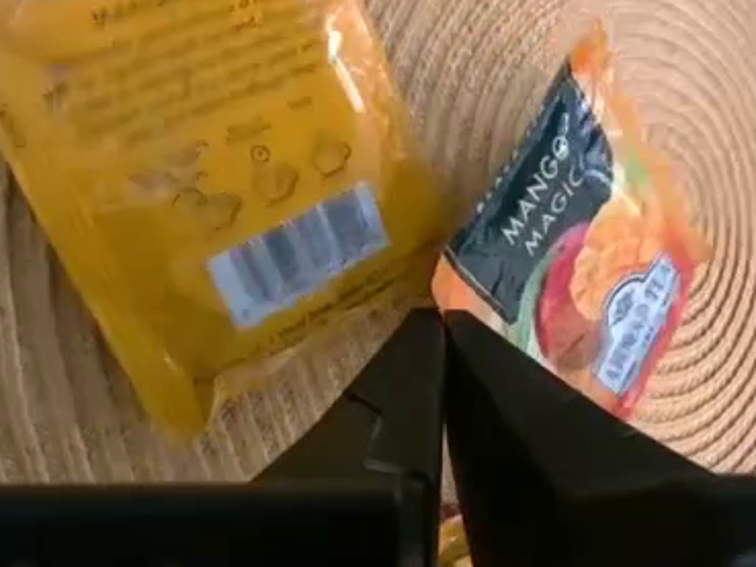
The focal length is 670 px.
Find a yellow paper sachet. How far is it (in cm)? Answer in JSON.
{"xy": [162, 44], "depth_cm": 9.7}
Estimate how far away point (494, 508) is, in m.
0.075
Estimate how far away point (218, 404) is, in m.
0.101
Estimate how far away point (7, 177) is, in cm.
9.5
